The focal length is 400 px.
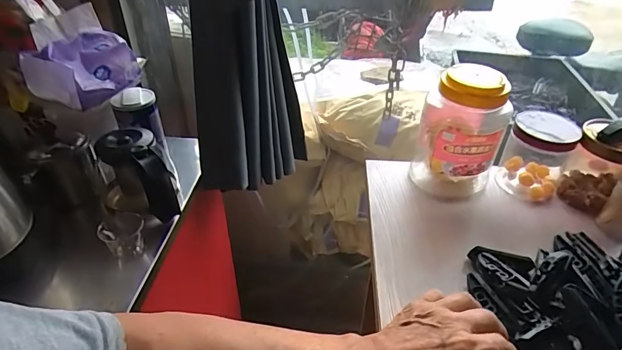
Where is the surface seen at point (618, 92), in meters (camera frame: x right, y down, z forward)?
(1.339, -0.360, 1.688)

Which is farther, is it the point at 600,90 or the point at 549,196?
the point at 600,90

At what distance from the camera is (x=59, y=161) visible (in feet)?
1.880

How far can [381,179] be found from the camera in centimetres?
60.1

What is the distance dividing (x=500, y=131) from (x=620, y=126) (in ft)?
0.487

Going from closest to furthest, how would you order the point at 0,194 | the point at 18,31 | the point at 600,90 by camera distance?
the point at 0,194, the point at 18,31, the point at 600,90

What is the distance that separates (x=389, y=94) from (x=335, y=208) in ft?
1.245

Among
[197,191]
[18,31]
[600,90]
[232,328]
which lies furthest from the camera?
[600,90]

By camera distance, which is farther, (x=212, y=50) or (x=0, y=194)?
(x=212, y=50)

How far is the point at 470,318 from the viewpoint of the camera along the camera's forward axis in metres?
0.352

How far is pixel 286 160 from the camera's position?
76.6 centimetres

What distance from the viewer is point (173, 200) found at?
1.855ft

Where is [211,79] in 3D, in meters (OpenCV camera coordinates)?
(-0.157, -0.151, 0.647)

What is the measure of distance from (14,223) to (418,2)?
0.839m

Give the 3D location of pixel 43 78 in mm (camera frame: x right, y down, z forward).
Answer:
(-351, -126, 548)

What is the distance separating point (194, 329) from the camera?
1.153 feet

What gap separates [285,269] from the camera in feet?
4.382

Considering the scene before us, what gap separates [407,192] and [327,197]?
0.719 metres

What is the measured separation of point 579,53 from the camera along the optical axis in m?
1.558

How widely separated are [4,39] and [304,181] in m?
0.832

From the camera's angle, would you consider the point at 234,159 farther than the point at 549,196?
Yes

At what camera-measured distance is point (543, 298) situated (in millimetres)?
400

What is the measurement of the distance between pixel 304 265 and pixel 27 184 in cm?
90.7
